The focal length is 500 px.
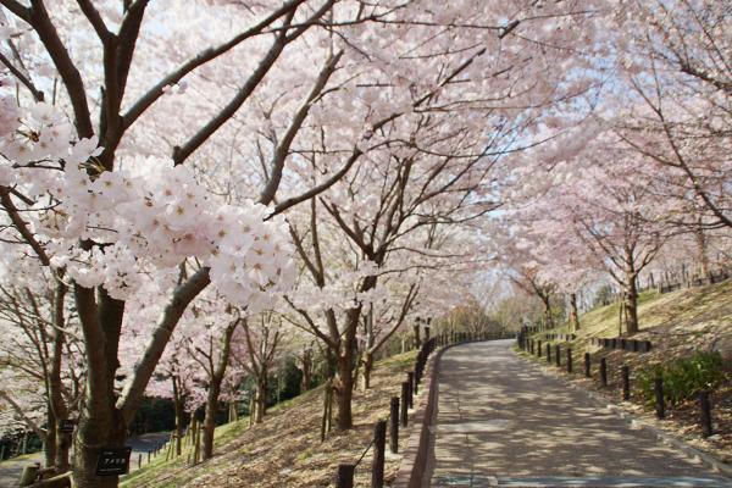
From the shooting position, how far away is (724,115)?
26.3 feet

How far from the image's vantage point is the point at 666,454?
7352 millimetres

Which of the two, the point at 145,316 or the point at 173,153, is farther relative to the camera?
the point at 145,316

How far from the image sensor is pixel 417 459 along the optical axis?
6.89m

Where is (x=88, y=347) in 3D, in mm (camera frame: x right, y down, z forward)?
(-2185, 811, 3936)

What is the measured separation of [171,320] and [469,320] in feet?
193

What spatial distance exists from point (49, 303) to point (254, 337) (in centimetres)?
1384

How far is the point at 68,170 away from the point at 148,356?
260 centimetres

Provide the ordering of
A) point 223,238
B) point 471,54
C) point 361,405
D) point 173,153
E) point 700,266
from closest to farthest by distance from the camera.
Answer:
point 223,238
point 173,153
point 471,54
point 361,405
point 700,266

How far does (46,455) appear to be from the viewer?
10125 millimetres

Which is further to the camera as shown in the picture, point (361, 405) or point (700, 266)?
point (700, 266)

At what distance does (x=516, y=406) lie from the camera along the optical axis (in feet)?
37.6

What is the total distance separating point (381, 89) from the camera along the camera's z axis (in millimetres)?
8781

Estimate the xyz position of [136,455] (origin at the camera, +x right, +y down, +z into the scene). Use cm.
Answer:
(-1541, 1418, 3350)

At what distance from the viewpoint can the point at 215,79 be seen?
8.67 m

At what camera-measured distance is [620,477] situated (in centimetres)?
641

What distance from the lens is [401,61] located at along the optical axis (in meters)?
6.43

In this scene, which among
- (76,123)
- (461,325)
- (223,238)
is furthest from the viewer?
(461,325)

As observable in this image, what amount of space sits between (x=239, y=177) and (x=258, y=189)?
0.58m

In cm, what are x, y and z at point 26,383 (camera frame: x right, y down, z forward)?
(-1395, 574, 2053)

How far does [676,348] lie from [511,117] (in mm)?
9535

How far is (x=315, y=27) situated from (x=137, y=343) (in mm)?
14040

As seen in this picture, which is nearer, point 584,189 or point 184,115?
point 184,115
